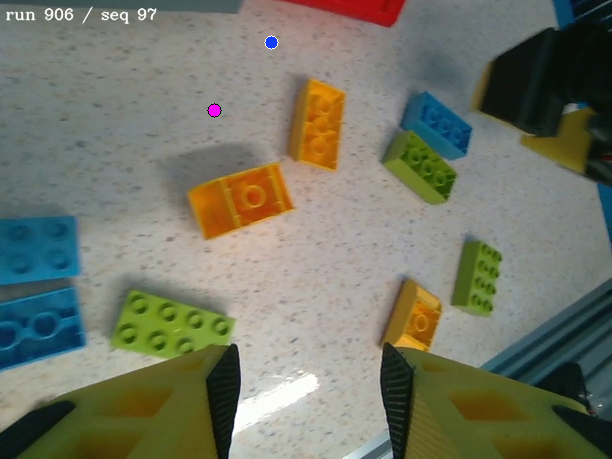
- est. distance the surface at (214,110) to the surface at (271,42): 75 millimetres.
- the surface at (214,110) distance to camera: 255 millimetres.
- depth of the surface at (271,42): 281 millimetres.
